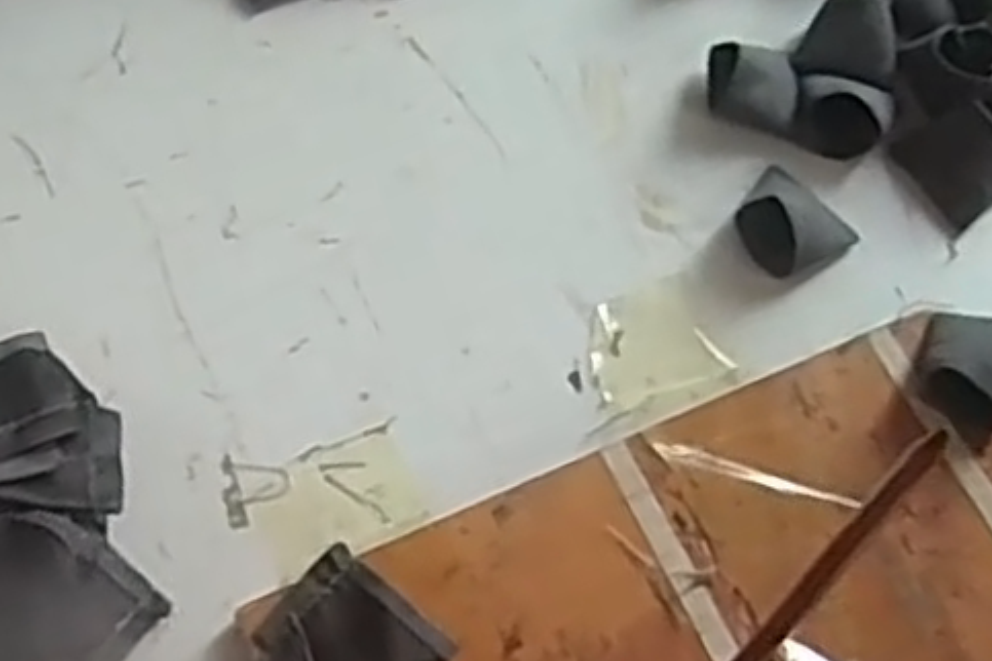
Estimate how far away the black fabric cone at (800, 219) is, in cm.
48.6
